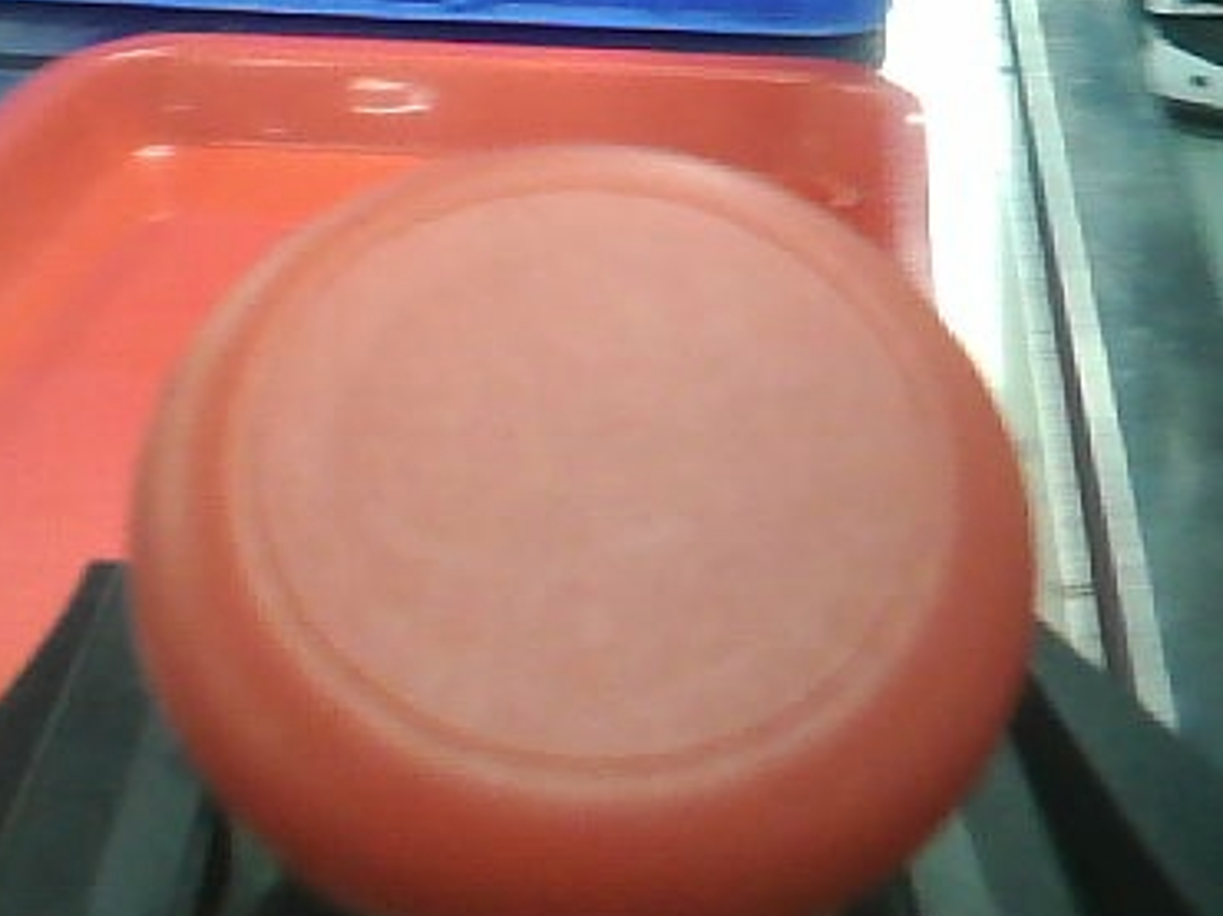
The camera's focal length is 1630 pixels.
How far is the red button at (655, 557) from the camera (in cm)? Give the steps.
True span ≈ 4.3 cm
Opposite edges: (137, 557), (1026, 557)
Span in pixels = 1026 - 137 = 889 px
Distance from the camera = focal length · true span / span in pixels = 1630 · 4.3 / 889 = 7.9 cm
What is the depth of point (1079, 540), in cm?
31.8
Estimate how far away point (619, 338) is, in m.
0.082
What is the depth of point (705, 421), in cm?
7.9
